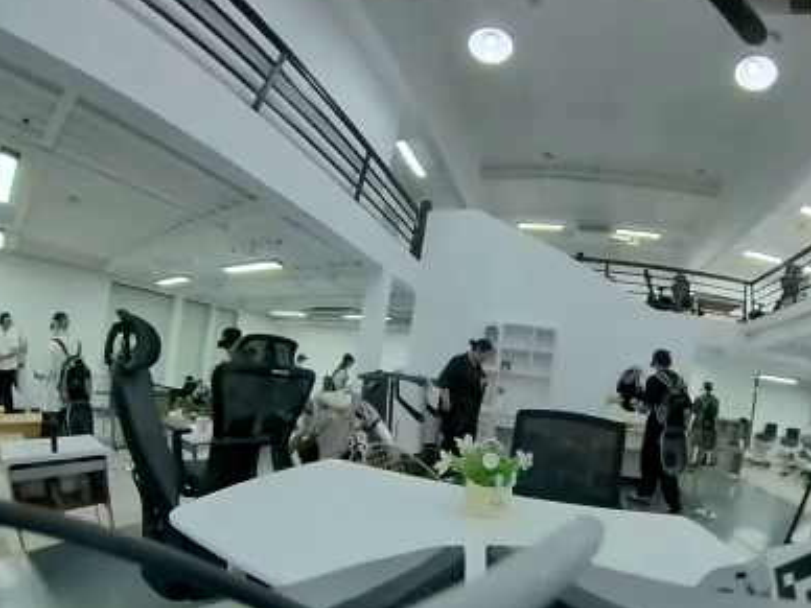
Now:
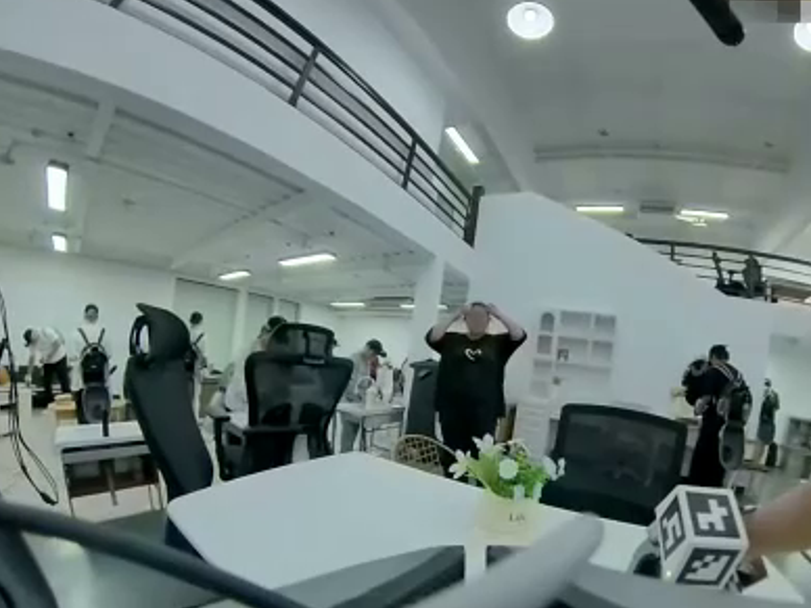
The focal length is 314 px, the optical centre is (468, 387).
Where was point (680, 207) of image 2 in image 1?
[615, 227]
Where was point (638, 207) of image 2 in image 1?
[576, 226]
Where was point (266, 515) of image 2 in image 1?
[272, 517]
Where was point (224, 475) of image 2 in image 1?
[186, 490]
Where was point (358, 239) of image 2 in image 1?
[306, 248]
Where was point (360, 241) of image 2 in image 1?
[308, 250]
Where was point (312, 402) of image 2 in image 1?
[275, 413]
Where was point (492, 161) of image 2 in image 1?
[440, 177]
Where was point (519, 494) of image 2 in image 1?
[499, 482]
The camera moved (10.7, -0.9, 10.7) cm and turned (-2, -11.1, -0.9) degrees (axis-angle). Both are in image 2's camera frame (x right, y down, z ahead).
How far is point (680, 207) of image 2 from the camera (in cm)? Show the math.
In image 1: (615, 227)
Lens distortion: too large to triangulate
Estimated depth ~ 572.2 cm
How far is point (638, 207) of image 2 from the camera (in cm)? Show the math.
In image 1: (576, 226)
Lens distortion: too large to triangulate
Estimated depth ~ 613.2 cm
